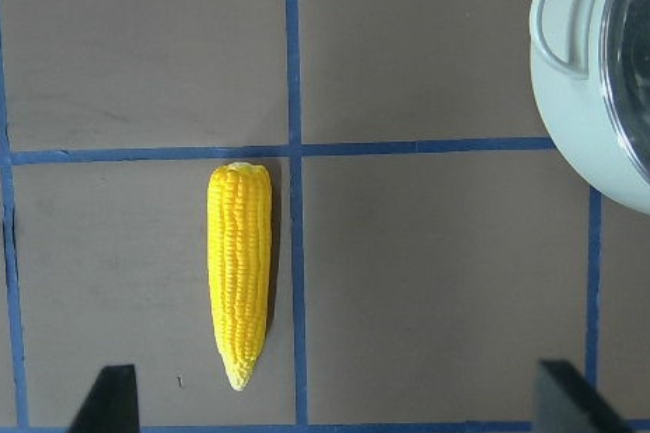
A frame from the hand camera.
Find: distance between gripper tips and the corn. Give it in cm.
33.9 cm

